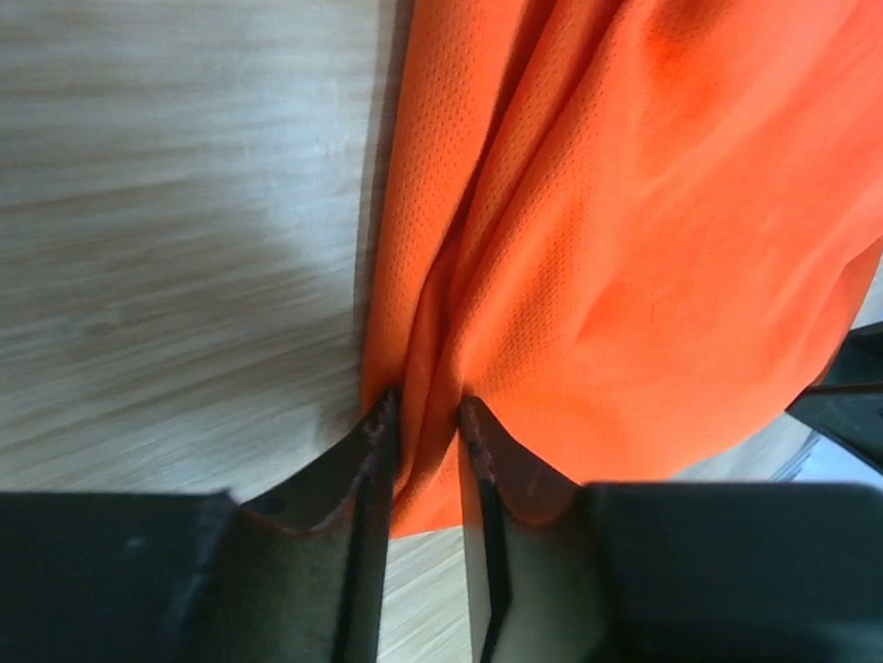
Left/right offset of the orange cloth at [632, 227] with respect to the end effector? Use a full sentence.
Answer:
Relative to the jaws, the side-to-side position of the orange cloth is 5.9 centimeters right.
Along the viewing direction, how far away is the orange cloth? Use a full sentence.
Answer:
The depth at the orange cloth is 15.7 centimeters.
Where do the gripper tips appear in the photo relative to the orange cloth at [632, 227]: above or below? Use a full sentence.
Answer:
In the photo, the gripper tips are below the orange cloth at [632, 227].
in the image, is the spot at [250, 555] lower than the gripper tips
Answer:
Yes.
